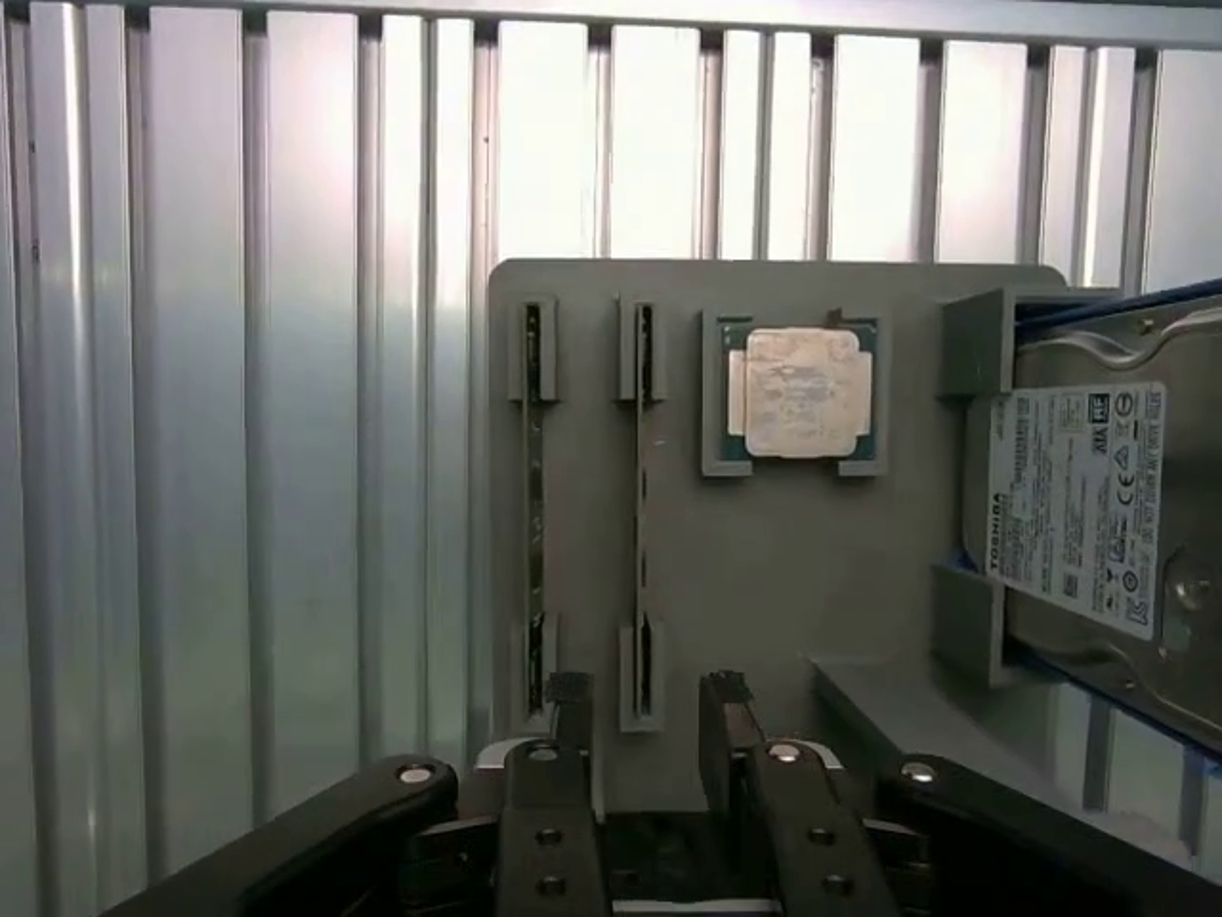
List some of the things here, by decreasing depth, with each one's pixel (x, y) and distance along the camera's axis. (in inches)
1. gray plastic tray: [757, 575], 10.5 in
2. silver hard drive: [1093, 490], 7.7 in

